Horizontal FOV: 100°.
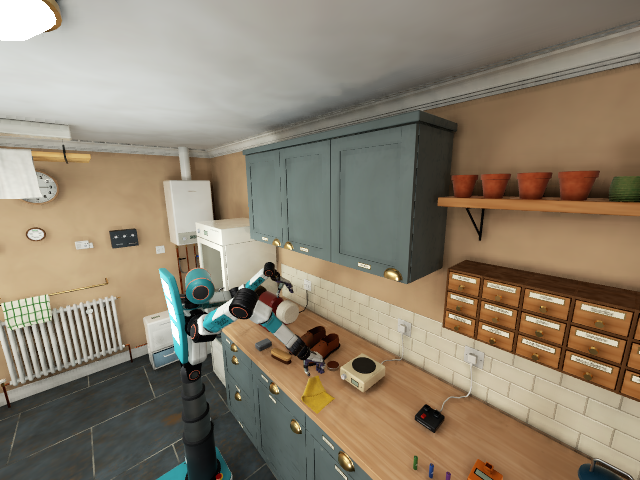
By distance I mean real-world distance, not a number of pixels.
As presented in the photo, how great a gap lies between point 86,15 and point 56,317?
9.395 ft

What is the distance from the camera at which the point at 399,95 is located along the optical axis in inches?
49.68

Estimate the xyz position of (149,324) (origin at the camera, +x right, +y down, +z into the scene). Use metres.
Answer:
(-1.739, 0.862, 2.718)

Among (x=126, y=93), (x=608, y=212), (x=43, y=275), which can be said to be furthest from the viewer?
(x=43, y=275)

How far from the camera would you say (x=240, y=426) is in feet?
7.057

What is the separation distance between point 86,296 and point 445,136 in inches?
134.22

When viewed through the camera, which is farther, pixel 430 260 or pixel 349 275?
pixel 349 275

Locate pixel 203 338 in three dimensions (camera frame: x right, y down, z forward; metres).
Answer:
(-0.535, 0.452, 1.223)

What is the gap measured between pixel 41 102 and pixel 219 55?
117.3 centimetres

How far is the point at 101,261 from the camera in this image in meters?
2.709

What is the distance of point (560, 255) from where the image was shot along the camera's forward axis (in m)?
0.966

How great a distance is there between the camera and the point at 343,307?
73.32 inches

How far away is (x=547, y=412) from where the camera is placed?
1.059 metres

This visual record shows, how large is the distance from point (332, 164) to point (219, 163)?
222.3cm

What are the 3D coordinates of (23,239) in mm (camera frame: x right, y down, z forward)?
(-2591, -4, 2329)

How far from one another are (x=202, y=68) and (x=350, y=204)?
0.791m

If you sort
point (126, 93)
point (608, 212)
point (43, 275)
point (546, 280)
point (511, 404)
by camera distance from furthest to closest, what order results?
point (43, 275), point (126, 93), point (511, 404), point (546, 280), point (608, 212)

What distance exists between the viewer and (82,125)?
6.074ft

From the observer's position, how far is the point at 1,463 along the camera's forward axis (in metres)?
1.881

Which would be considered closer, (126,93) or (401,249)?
(401,249)

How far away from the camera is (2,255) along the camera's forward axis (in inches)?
89.02

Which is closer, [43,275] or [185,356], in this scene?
[185,356]

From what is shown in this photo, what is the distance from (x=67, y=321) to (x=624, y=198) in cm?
388.7
